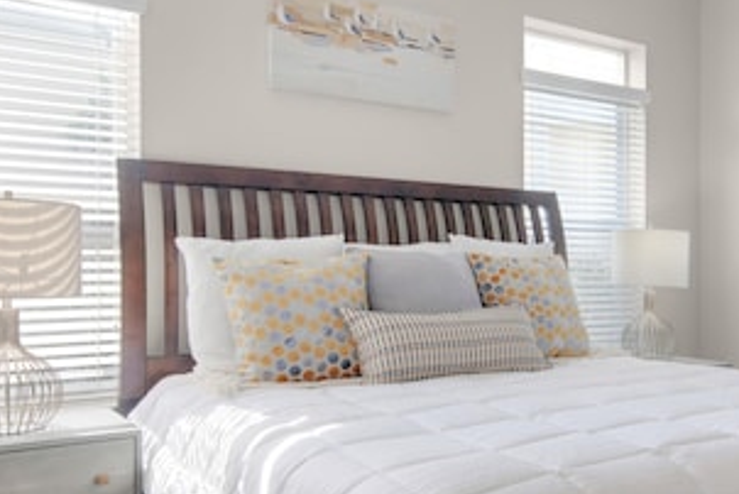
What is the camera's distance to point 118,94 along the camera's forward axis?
3157mm

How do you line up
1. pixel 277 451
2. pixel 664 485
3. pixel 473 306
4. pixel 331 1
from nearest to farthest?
pixel 664 485, pixel 277 451, pixel 473 306, pixel 331 1

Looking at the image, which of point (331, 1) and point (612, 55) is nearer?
point (331, 1)

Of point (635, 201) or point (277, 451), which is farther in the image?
point (635, 201)

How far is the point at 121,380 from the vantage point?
296 centimetres

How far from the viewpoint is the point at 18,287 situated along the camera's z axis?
2.40 meters

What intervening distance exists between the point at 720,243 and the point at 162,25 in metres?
3.10

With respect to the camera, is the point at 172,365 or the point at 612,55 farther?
the point at 612,55

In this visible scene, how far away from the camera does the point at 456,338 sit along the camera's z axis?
8.43 feet

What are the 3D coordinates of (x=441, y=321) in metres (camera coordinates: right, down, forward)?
(0.24, 0.24, 2.61)

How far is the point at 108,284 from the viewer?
3.09m

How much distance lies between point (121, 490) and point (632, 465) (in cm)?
158

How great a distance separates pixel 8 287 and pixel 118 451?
54 cm

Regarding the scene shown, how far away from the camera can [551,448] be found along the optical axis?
150 cm

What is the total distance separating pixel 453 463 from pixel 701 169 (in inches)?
144

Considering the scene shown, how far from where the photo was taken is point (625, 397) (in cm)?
205

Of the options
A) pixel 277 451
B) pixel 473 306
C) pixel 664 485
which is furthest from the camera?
pixel 473 306

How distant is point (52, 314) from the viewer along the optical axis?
9.89ft

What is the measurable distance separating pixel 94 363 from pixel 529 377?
1.57 metres

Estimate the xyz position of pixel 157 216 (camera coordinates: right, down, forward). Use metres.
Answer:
(-0.75, -0.11, 3.13)

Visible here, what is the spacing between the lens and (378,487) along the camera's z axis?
4.44 feet

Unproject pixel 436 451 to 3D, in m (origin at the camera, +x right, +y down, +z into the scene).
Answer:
(0.13, 0.39, 1.51)

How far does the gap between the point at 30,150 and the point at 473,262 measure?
5.22ft
